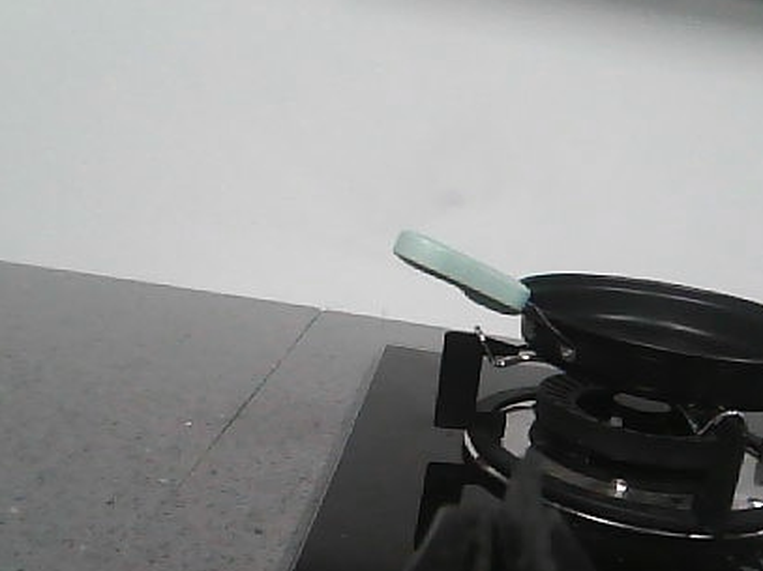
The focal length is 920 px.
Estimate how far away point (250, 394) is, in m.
0.520
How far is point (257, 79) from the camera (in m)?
0.685
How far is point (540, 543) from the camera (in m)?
0.107
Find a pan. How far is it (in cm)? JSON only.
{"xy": [658, 321], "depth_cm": 53.8}
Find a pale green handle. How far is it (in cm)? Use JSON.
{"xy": [492, 287], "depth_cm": 37.9}
